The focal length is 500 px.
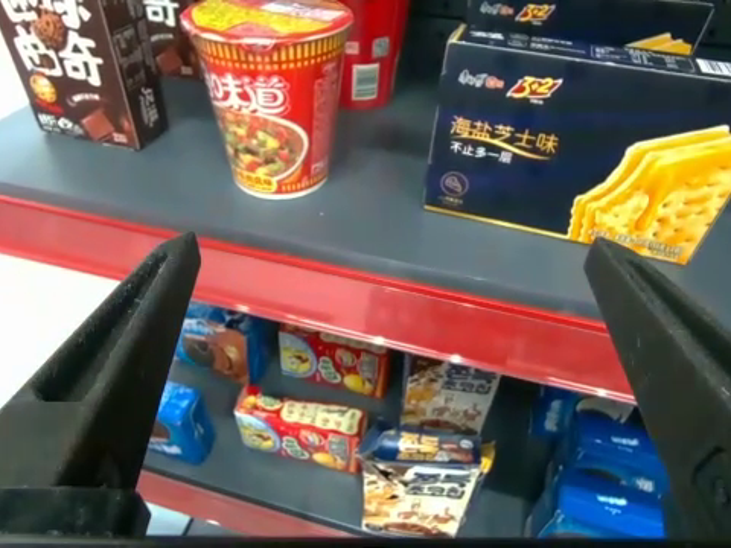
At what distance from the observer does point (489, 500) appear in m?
0.60

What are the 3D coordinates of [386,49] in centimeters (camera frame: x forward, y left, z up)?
(39.3, -1.6, 17.3)

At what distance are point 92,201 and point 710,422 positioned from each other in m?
0.33

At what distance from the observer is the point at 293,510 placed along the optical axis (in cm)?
57.0

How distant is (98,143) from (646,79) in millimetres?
351

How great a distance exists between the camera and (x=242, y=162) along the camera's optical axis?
0.31 m

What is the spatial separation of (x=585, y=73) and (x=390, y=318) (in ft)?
0.52

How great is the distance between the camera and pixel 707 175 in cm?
26.3

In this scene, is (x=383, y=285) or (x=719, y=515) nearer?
(x=719, y=515)

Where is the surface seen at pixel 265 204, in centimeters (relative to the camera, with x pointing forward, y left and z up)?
(32.2, 6.4, 4.4)

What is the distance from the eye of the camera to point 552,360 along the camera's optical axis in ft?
0.91

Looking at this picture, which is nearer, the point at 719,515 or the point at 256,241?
the point at 719,515

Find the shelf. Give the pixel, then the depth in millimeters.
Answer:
[323, 282], 289 millimeters

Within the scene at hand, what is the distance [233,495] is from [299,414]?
0.12 m

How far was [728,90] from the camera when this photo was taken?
0.24 meters

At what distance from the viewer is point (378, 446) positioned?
477 millimetres

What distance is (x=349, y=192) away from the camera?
33.4 centimetres
